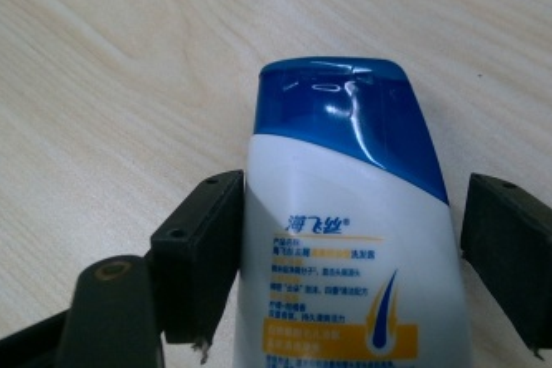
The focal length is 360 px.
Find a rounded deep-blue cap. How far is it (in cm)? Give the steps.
Location: (338, 101)
Endpoints: (261, 75), (428, 135)
Size in pixels = √((428 - 261)² + (135 - 75)²) = 177 px
Physical size ≈ 4.6 cm
Depth = focal length × physical size / size in pixels = 360 × 4.6 / 177 = 9.4 cm
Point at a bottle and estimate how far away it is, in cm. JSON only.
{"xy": [350, 297], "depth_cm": 7.9}
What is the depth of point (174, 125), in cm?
12.7
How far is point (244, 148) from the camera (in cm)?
12.4
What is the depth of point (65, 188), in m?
0.13
